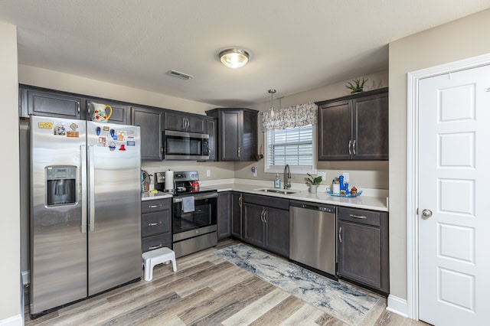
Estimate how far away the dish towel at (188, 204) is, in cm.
335.5
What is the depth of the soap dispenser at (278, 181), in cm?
399.6
